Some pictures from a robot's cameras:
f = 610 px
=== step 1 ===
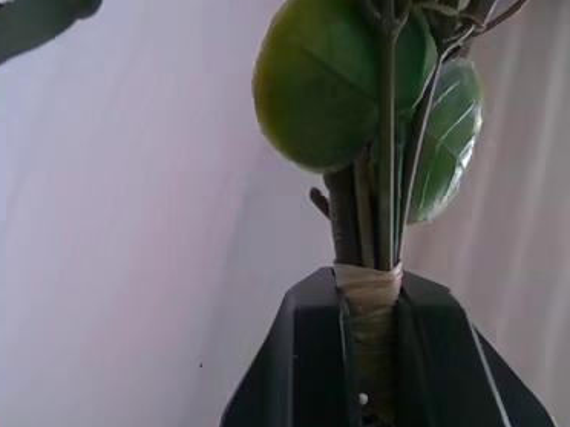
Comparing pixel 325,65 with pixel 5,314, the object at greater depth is pixel 5,314.
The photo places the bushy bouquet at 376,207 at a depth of eighty-nine millimetres.
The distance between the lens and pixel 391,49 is eighty-five millimetres.
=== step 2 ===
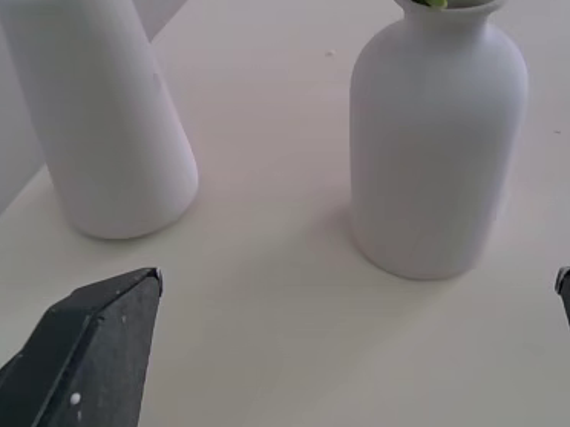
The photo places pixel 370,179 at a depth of two hundred seventy-nine millimetres.
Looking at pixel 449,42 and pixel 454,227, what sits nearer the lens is pixel 449,42.
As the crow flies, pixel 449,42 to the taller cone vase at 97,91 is one hundred fifty-eight millimetres.
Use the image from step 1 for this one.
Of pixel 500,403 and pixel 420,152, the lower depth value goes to pixel 500,403.
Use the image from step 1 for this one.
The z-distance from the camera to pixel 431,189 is ninety-three millimetres.
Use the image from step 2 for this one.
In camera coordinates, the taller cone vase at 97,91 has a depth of two hundred eighty-five millimetres.
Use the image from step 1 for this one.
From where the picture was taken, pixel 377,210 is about eighty-nine millimetres away.
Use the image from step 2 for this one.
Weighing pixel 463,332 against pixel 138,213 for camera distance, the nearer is pixel 463,332.
